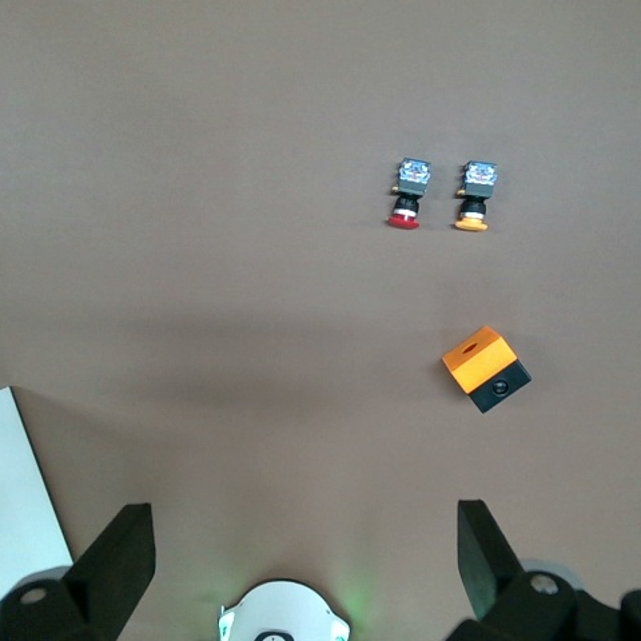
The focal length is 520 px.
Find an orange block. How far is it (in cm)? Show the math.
Pixel: (484, 354)
Opposite edges: (454, 376), (504, 340)
Apparent size = sqrt((504 - 454)**2 + (376 - 340)**2) = 62 px
True size ~ 7.0 cm
Depth = focal length * true size / apparent size = 520 * 7.0 / 62 = 58.7 cm
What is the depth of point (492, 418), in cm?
68.7
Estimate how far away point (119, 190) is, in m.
0.65
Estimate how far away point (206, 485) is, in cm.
72.1
